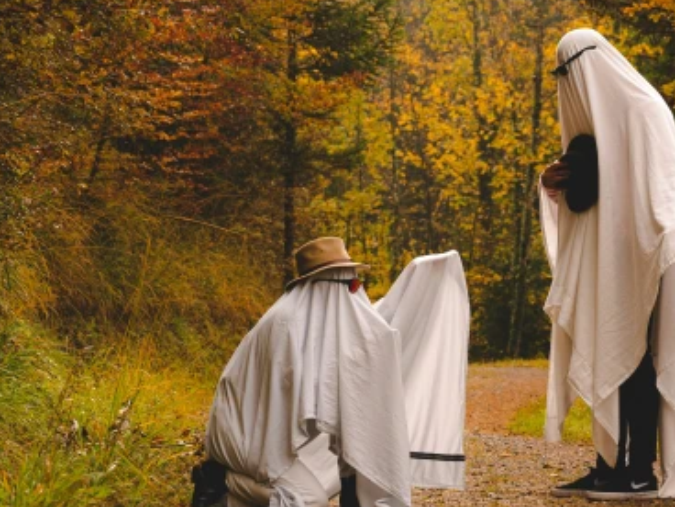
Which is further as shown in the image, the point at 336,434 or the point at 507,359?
the point at 507,359

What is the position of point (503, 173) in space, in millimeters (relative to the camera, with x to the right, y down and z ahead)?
(4328, -2081, 31315)

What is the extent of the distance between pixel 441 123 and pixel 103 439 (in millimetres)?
26183

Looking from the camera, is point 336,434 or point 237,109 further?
point 237,109

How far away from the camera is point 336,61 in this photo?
843 inches

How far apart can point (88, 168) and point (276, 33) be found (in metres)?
4.95

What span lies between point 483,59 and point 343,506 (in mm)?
32537

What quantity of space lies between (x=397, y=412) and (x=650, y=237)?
5.54 feet

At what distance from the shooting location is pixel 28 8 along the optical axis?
838cm

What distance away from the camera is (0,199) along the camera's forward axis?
821 centimetres

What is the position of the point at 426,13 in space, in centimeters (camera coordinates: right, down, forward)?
(289, -778, 3905)

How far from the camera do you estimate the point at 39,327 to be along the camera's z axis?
9.85m

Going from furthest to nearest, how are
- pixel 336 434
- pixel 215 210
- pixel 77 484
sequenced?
pixel 215 210
pixel 336 434
pixel 77 484

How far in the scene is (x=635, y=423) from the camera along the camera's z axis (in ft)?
21.5

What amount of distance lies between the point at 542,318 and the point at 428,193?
907 centimetres

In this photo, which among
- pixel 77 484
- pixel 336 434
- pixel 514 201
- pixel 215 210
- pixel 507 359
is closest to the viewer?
pixel 77 484

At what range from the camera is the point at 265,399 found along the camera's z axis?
6139 millimetres

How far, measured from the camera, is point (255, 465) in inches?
239

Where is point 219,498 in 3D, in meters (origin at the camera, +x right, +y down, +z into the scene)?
(-0.59, 1.23, 6.21)

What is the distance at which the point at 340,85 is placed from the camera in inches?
760

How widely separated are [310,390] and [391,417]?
0.43 meters

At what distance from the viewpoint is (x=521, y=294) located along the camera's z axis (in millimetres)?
27402

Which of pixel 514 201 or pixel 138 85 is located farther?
pixel 514 201
